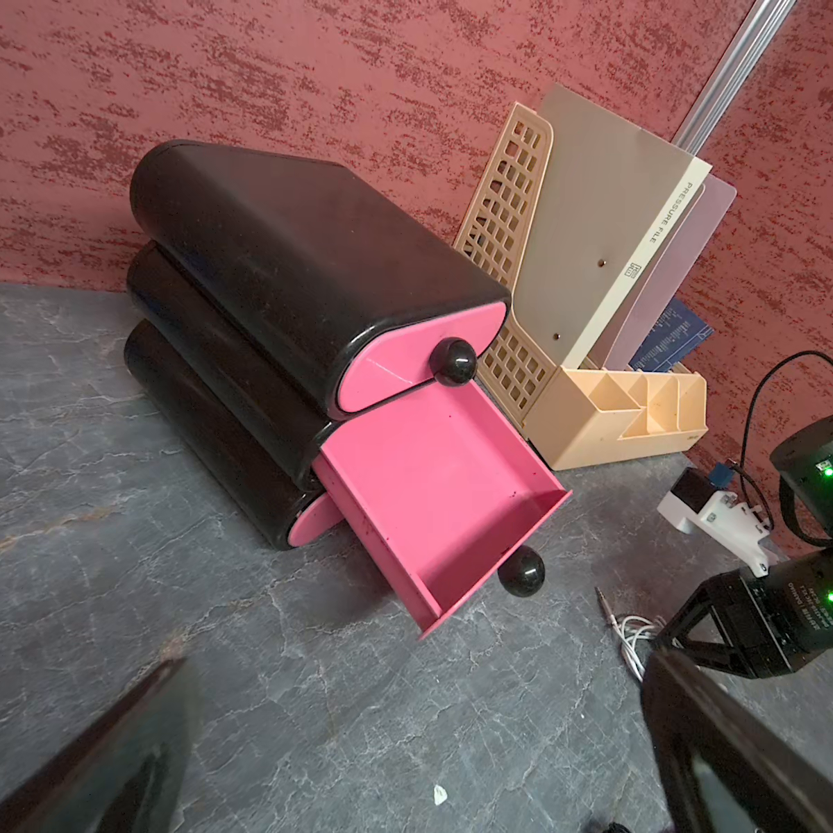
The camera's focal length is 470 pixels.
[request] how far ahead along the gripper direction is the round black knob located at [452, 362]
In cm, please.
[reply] 21.2
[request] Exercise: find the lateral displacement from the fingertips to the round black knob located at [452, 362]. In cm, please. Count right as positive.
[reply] 1.9
